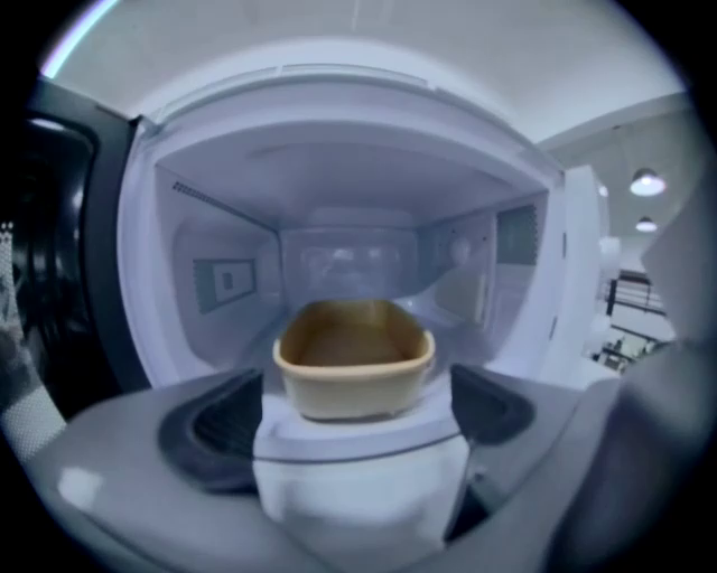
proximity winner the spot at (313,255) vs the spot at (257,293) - the spot at (257,293)
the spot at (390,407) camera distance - 3.9 inches
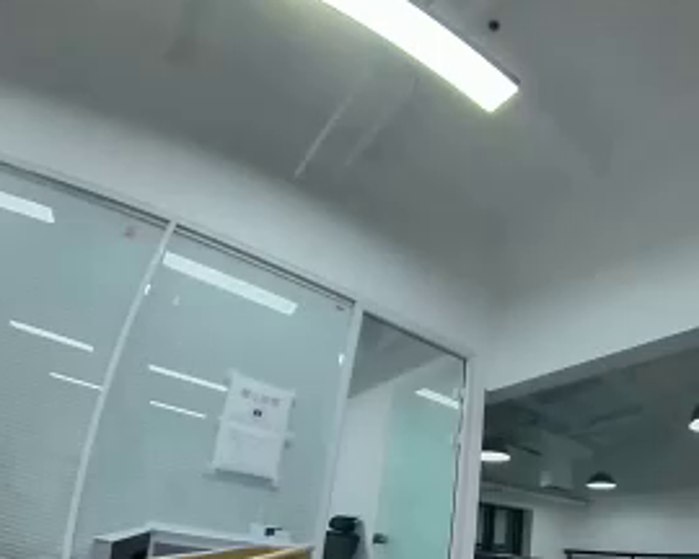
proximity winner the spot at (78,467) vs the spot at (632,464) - the spot at (78,467)
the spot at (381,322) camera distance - 95.8 inches
